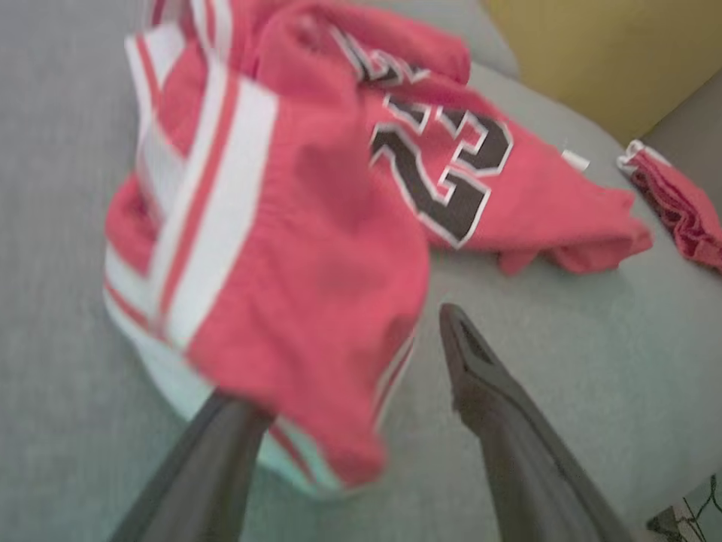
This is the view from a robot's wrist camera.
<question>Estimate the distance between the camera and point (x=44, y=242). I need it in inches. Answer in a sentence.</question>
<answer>The distance from the camera to point (x=44, y=242) is 4.6 inches.</answer>
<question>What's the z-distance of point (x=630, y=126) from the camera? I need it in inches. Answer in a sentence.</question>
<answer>The z-distance from the camera to point (x=630, y=126) is 29.4 inches.</answer>
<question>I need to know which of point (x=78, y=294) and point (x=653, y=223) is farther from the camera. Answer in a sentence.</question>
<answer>Looking at point (x=78, y=294) and point (x=653, y=223), the one further back is point (x=653, y=223).</answer>
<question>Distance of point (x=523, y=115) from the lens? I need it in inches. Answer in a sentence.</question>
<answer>Judging by eye, point (x=523, y=115) is 14.7 inches from the camera.</answer>
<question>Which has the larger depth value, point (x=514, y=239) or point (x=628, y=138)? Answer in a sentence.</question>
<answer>Given point (x=514, y=239) and point (x=628, y=138), the farther one from the lens is point (x=628, y=138).</answer>
